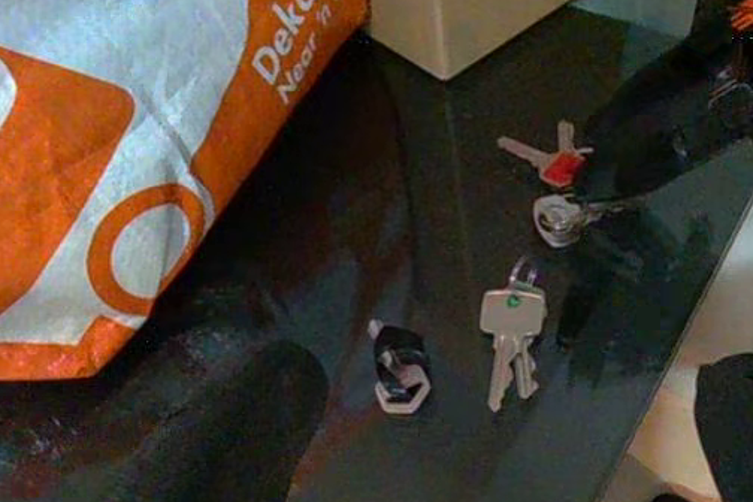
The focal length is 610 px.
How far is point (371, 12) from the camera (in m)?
0.356
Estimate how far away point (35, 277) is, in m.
0.230
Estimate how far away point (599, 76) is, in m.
0.343
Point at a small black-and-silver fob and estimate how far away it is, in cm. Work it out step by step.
Pixel: (398, 380)
Edges: (396, 326), (406, 414)
Apparent size = √((406 − 396)² + (414 − 326)²) = 89 px
Real size ≈ 3.9 cm
Depth = focal length × real size ÷ apparent size = 610 × 3.9 ÷ 89 = 26.7 cm
